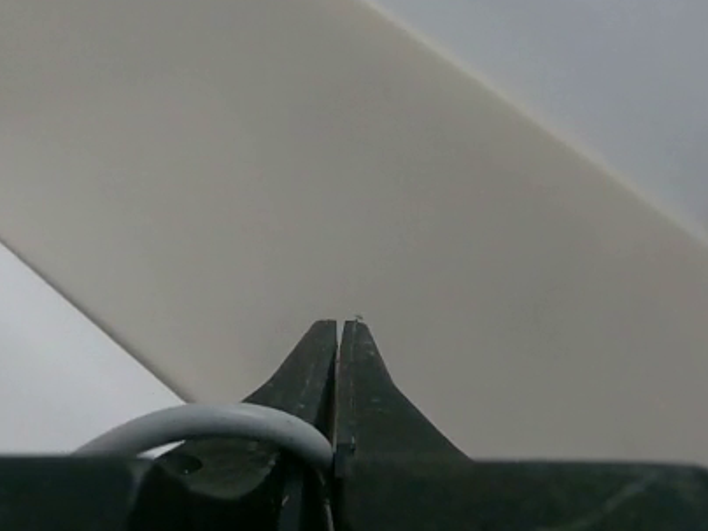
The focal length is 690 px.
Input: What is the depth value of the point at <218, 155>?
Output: 70.1cm
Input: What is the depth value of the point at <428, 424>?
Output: 9.0cm
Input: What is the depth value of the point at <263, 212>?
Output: 70.8cm
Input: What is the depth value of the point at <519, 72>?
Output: 59.8cm
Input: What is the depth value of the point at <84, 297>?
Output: 83.0cm
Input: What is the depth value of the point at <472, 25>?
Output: 59.7cm
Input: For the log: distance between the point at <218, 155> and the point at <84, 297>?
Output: 27.1cm
